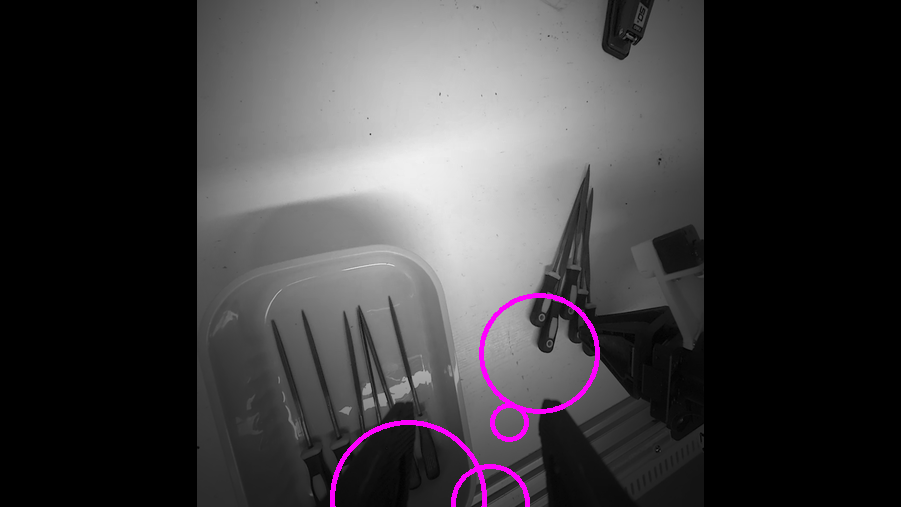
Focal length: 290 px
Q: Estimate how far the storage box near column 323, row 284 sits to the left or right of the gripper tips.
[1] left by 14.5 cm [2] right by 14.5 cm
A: [1]
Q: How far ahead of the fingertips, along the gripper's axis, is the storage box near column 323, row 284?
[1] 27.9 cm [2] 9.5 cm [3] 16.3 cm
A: [3]
